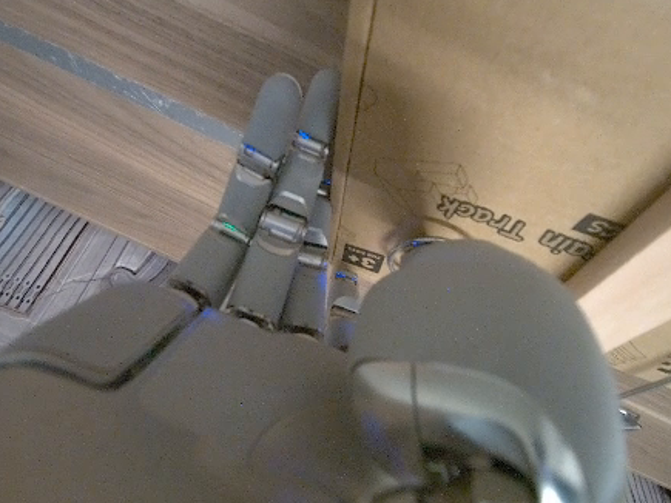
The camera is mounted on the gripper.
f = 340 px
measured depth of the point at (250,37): 15.5 cm
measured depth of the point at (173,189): 25.6 cm
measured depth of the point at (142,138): 22.7 cm
